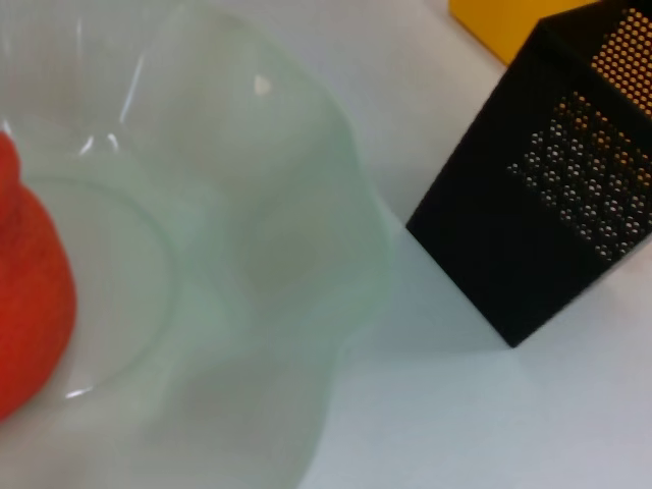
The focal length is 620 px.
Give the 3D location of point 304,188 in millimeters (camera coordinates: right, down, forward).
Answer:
(-6, -24, 255)

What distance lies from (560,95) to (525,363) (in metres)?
0.12

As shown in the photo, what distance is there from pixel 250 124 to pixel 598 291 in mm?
180

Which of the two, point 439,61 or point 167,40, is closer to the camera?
point 167,40

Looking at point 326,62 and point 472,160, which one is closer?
point 472,160

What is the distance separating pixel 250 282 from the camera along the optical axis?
23.9cm

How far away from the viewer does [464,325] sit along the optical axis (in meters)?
0.26

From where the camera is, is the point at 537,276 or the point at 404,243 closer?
the point at 537,276

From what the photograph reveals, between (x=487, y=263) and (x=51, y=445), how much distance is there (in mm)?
166

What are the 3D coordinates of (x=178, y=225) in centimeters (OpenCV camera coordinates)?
(-5.6, -0.9, 24.8)

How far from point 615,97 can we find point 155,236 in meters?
0.17

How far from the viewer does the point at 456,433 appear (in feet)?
0.77

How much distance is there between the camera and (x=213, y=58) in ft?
0.84

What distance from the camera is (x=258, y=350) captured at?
219mm

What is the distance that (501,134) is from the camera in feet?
0.70

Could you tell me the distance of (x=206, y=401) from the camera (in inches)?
8.12

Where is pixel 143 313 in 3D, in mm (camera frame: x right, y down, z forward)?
(-63, 24, 223)

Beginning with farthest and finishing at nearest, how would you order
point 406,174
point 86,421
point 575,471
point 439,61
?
point 439,61 → point 406,174 → point 575,471 → point 86,421

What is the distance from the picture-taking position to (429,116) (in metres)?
0.33

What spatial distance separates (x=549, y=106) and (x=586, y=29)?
1.90 inches

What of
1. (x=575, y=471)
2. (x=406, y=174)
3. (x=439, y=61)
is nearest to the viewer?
(x=575, y=471)

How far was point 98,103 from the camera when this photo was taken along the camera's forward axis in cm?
25.9

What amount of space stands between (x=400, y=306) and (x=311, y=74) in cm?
13.8
